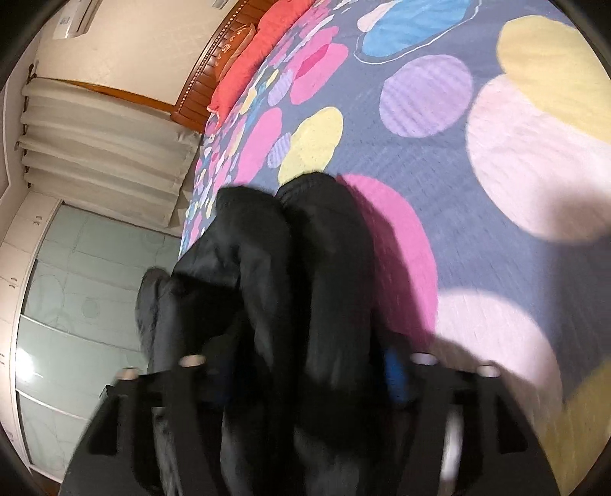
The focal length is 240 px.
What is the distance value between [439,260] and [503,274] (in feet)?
0.11

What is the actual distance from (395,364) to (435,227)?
6.9 centimetres

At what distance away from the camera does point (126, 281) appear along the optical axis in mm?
1774

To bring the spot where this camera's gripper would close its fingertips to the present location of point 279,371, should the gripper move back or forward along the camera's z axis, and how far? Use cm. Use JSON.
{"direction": "back", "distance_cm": 4.7}

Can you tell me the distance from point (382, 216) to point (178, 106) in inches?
72.22

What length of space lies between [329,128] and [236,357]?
194 mm

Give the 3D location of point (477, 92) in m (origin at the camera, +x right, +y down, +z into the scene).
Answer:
(0.092, -0.090, 0.080)

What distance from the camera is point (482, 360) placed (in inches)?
2.85

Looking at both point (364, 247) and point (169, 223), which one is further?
point (169, 223)

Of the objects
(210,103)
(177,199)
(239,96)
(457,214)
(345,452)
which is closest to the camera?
(345,452)

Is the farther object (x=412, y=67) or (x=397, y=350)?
(x=412, y=67)

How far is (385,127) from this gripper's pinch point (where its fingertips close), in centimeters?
13.5

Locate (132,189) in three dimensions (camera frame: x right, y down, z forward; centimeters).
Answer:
(-163.0, -61.8, 164.4)

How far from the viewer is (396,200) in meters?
0.13

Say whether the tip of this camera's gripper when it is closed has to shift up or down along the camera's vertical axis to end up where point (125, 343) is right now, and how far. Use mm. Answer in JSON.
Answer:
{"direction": "down", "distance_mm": 746}

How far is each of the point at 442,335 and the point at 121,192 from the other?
2.49 metres

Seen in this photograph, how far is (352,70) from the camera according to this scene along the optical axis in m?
0.18

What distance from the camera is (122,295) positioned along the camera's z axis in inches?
66.11

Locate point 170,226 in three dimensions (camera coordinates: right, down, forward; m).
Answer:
(-1.555, -0.336, 2.272)

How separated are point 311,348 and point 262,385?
25 millimetres

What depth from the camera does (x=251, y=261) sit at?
0.320 feet

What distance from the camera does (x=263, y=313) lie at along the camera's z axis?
9.0 centimetres

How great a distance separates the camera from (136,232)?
2.05 metres

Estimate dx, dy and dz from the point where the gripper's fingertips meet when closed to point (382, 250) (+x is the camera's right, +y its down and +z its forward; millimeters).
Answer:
(40, -40, 0)

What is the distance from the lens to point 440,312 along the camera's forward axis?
0.10m

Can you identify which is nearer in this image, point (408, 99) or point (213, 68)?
point (408, 99)

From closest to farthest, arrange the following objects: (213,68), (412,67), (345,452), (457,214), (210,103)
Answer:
(345,452), (457,214), (412,67), (213,68), (210,103)
